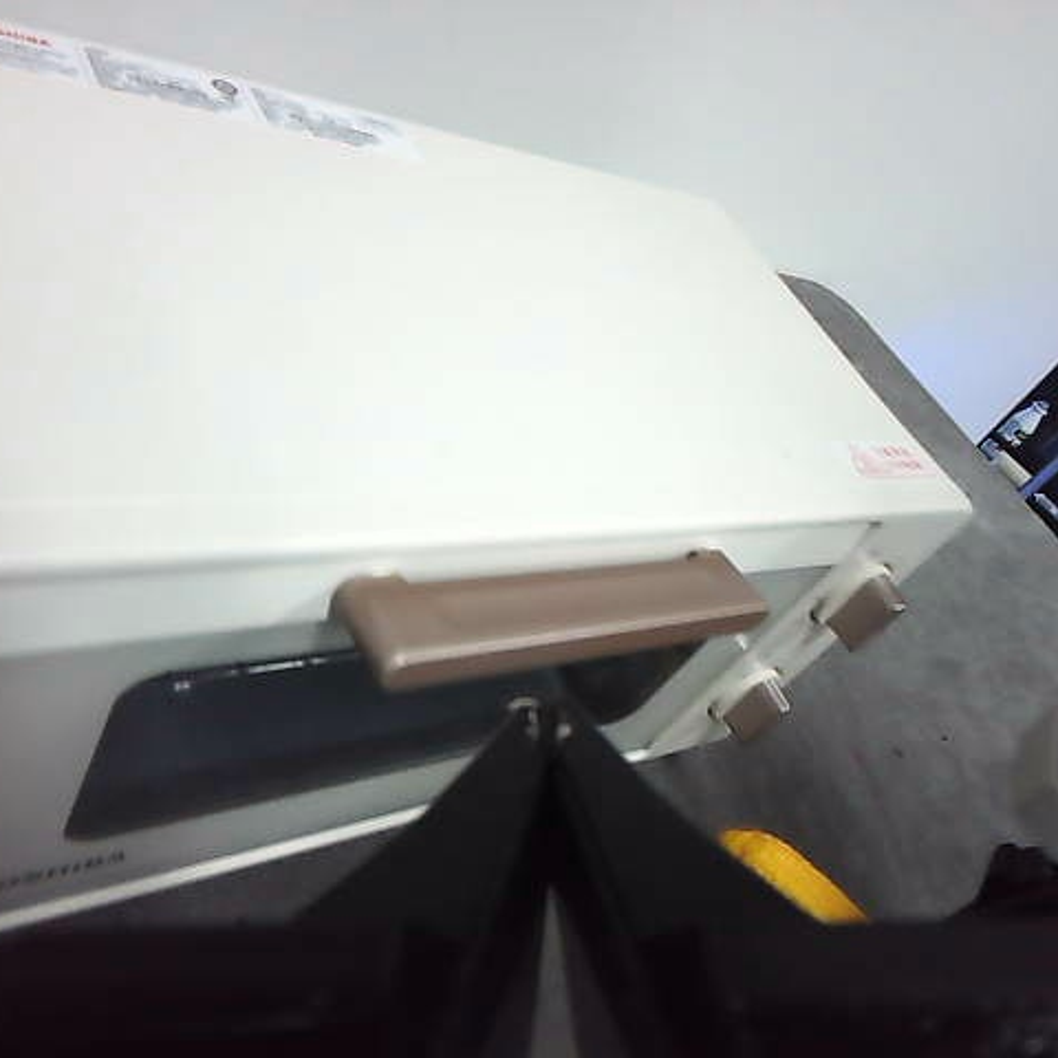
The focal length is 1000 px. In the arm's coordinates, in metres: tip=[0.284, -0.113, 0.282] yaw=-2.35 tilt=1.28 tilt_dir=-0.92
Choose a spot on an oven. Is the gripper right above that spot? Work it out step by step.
Oven: pixel (380, 375)
Where the gripper would land: (372, 1004)
Gap right in the image ≈ -0.024 m
Gap up in the image ≈ 0.161 m
Image right, in the arm's axes = (cos(yaw), sin(yaw)) = (cos(-2.35), sin(-2.35)) = (-0.703, -0.711)
Image up, in the arm's axes = (-sin(yaw), cos(yaw)) = (0.711, -0.703)
Move = gap right × image right + gap up × image up = -0.024 × (-0.703, -0.711) + 0.161 × (0.711, -0.703) = (0.131, -0.096) m
Goal = tip + move = (0.284, -0.113) + (0.131, -0.096) = (0.415, -0.209) m
Distance to move = √(0.131² + (-0.096)²) = 0.162 m
Lined up (within 0.02 m)? 0.162 ≥ 0.02, so no
